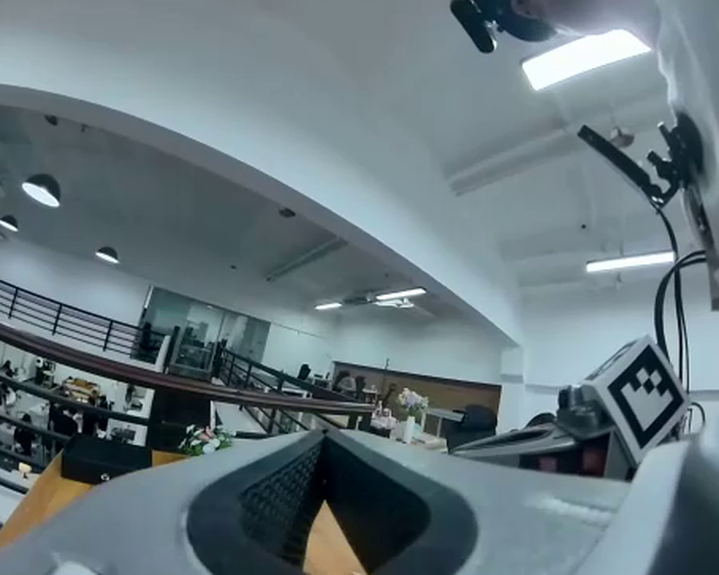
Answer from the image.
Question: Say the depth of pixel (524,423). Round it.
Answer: 3.5 m

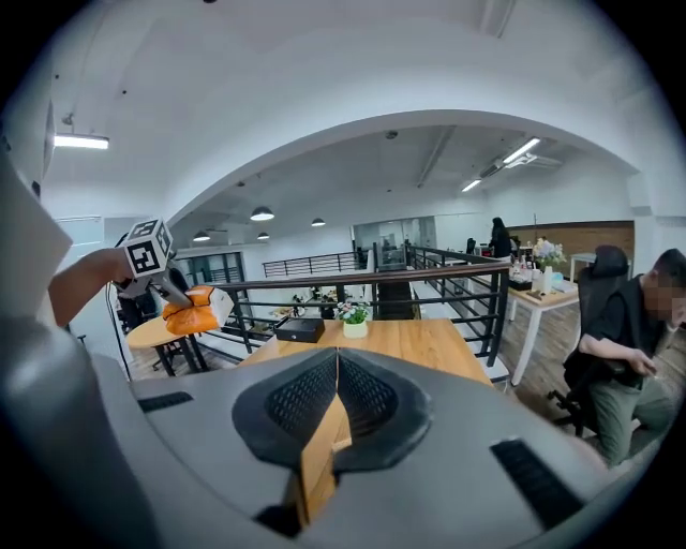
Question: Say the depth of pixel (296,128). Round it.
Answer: 1.1 m

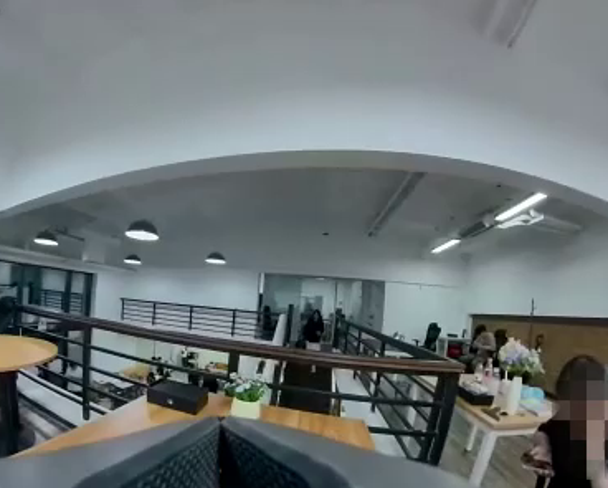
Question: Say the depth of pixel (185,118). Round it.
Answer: 1.7 m

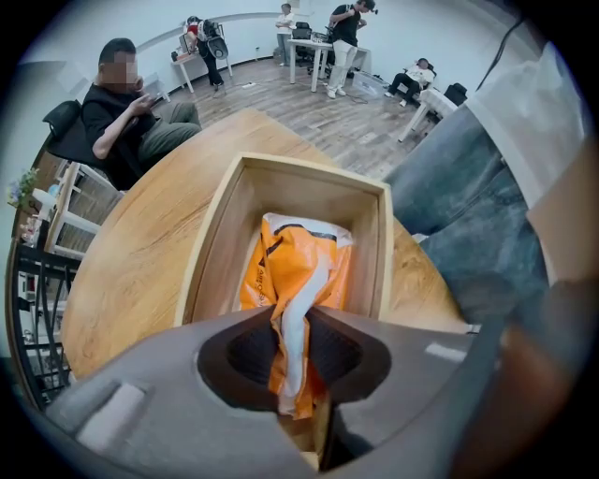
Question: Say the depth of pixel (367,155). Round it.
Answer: 1.2 m

